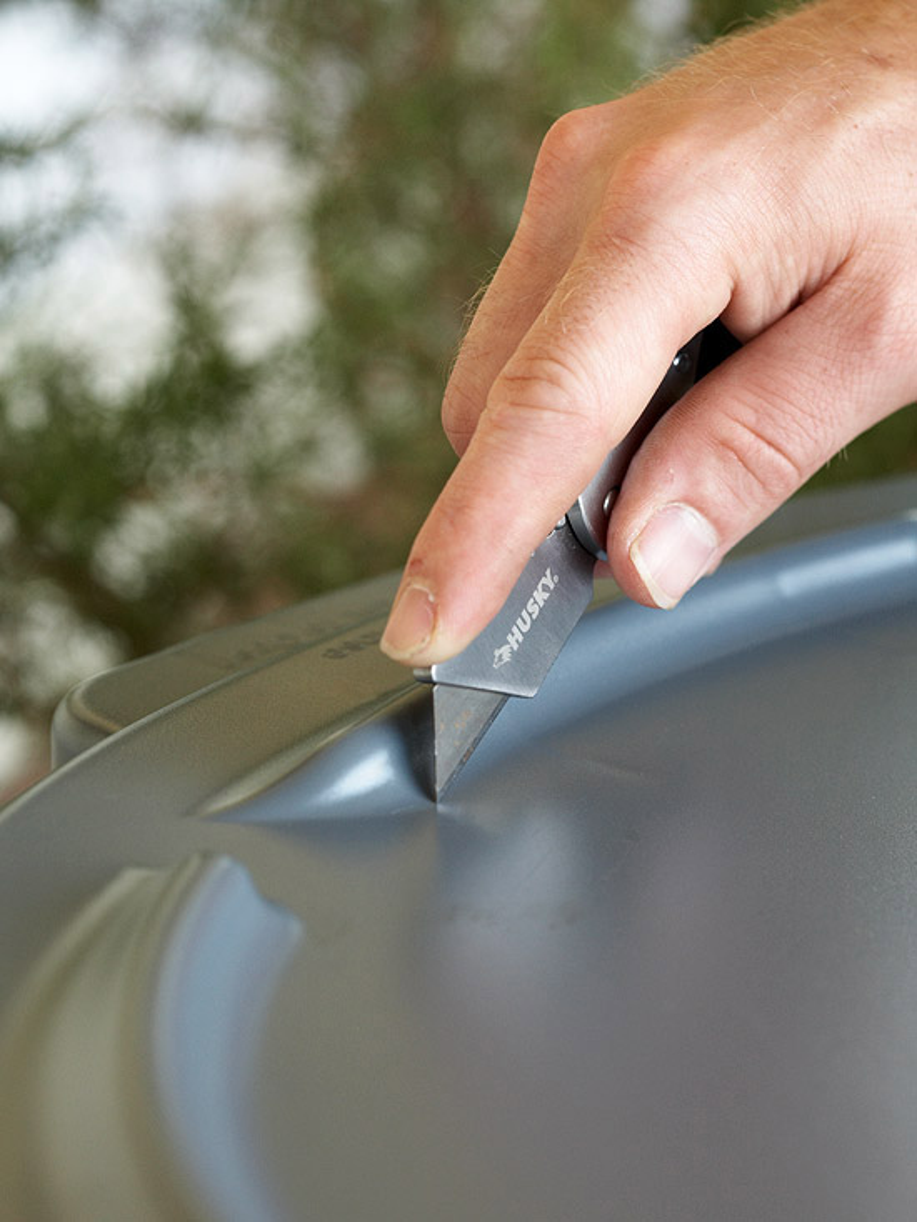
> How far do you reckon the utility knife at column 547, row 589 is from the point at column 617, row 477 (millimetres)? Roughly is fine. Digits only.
36
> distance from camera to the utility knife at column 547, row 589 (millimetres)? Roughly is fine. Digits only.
357
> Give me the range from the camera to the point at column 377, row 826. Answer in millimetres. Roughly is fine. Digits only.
336
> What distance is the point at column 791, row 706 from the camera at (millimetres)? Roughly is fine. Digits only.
375
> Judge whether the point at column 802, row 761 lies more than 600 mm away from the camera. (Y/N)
N.
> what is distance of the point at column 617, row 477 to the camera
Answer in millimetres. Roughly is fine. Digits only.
381
